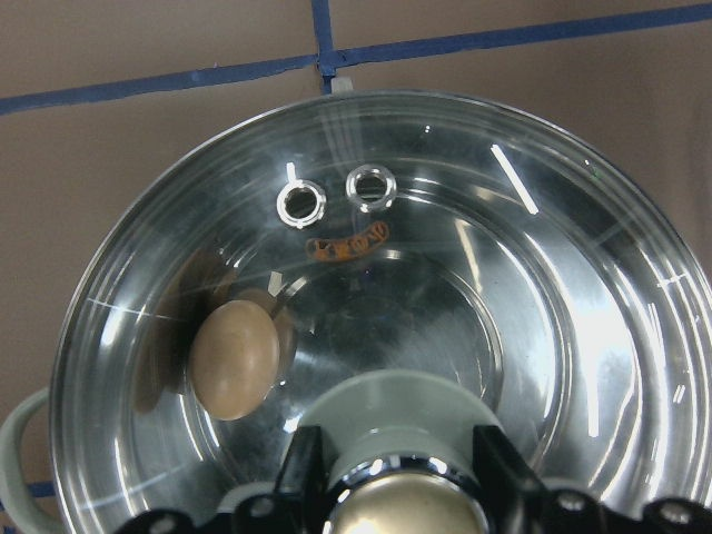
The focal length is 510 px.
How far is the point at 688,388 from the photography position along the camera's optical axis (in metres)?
0.193

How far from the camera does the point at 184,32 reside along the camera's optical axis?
11.84 inches

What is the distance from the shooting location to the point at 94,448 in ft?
0.625

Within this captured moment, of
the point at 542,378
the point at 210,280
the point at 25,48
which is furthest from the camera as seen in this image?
the point at 25,48

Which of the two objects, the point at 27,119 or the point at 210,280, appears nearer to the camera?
the point at 210,280

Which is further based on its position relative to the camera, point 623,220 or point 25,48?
point 25,48

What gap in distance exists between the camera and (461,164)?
0.678 ft

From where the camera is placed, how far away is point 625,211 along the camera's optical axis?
186 millimetres

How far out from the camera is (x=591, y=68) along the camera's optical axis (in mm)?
306

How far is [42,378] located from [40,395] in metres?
0.136

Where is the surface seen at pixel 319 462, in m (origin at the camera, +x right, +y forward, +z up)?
(-0.011, 0.136, -0.053)

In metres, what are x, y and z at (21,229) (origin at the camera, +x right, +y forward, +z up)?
(-0.205, 0.308, 0.020)

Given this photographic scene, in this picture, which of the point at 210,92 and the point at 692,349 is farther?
the point at 210,92

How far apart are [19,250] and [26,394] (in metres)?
0.089

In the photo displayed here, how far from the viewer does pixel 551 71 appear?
30.6 centimetres

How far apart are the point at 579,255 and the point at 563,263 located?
0.039 ft

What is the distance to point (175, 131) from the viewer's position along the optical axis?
30.5 cm

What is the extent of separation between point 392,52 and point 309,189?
0.428 ft

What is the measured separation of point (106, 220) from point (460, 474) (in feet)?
0.872

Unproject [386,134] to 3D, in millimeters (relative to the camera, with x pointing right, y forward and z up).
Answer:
(9, 201, 51)

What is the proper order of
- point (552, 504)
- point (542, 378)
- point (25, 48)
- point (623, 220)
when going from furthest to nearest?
point (25, 48) > point (542, 378) > point (623, 220) > point (552, 504)

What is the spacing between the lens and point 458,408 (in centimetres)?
15.2

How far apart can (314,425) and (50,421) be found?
10.5 centimetres
